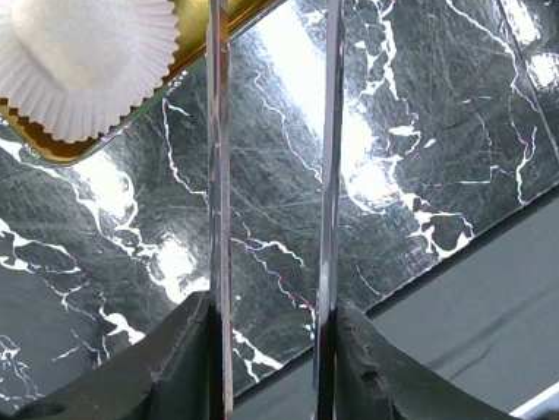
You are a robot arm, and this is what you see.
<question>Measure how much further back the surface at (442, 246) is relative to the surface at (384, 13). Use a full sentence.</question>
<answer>Subtracting the depth of the surface at (384, 13) from that of the surface at (442, 246) gives 4.8 centimeters.</answer>
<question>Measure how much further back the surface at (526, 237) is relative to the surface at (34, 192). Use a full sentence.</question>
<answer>Subtracting the depth of the surface at (34, 192) from that of the surface at (526, 237) gives 5.7 centimeters.</answer>
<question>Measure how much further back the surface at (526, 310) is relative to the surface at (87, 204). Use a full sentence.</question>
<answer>Subtracting the depth of the surface at (87, 204) from that of the surface at (526, 310) gives 6.7 centimeters.</answer>
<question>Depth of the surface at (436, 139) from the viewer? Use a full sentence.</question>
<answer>The estimated depth of the surface at (436, 139) from the camera is 29.3 centimeters.</answer>
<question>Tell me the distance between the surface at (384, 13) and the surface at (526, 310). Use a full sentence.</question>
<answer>In the real scene, the surface at (384, 13) and the surface at (526, 310) are separated by 19.3 centimeters, point to point.</answer>
